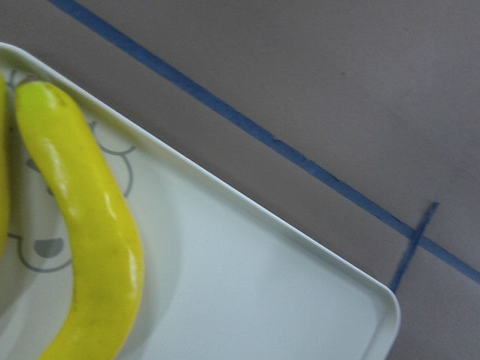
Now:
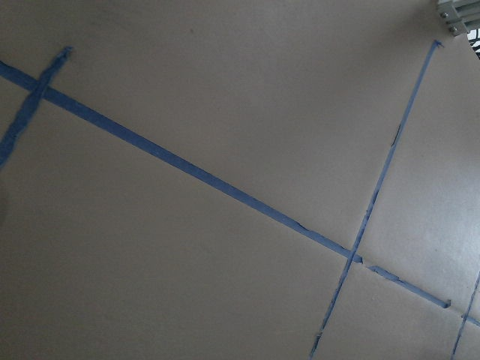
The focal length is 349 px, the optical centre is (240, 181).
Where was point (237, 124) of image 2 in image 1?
out of view
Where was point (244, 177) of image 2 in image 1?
out of view
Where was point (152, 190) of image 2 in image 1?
out of view
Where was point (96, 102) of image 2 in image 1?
[454, 246]
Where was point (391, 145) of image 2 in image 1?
out of view
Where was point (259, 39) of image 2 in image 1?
out of view
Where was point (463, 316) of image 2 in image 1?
out of view
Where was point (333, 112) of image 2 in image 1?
out of view
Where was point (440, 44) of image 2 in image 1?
out of view
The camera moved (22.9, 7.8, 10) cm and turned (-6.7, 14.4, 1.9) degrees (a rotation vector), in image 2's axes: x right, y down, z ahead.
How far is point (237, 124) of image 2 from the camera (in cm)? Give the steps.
Match in image 1: out of view, so can't triangulate
Estimated depth ≈ 34.7 cm
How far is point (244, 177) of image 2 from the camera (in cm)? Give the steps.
Match in image 1: out of view, so can't triangulate
Estimated depth ≈ 35.8 cm
